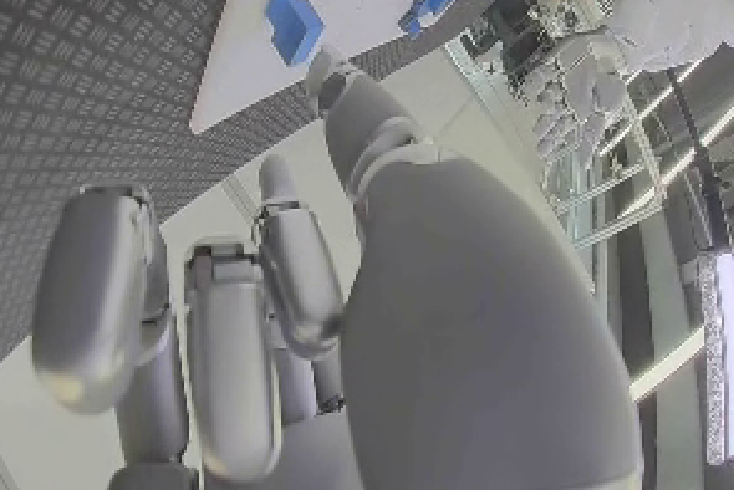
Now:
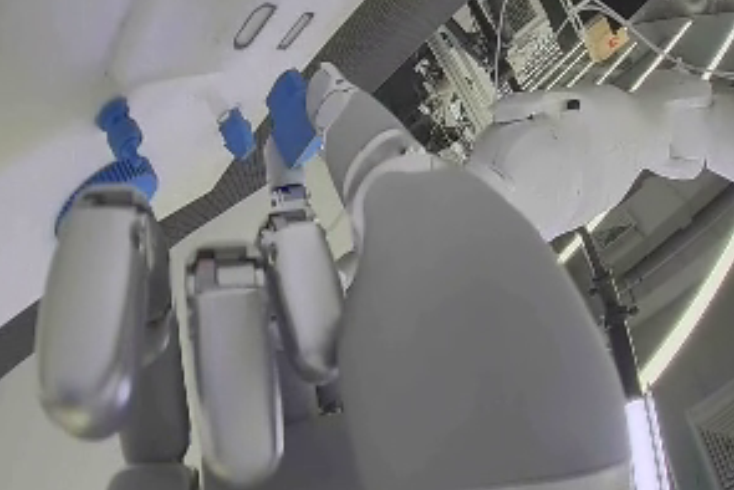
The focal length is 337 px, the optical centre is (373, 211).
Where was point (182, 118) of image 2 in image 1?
out of view
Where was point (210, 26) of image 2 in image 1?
out of view
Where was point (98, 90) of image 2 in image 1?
out of view
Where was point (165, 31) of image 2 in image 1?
out of view
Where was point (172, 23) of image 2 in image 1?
out of view
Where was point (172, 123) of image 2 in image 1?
out of view
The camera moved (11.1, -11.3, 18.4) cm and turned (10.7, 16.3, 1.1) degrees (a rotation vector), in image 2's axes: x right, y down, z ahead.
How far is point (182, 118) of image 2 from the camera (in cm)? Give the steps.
Match in image 1: out of view, so can't triangulate
Depth: about 16.3 cm
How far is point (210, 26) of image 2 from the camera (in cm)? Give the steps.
Match in image 1: out of view, so can't triangulate
Depth: about 11.5 cm
